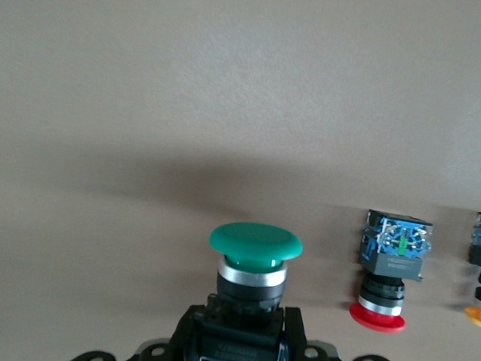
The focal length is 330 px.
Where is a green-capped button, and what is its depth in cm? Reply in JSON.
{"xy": [255, 247], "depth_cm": 13.7}
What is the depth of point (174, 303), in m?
0.24
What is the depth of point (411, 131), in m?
0.23
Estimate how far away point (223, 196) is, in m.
0.23
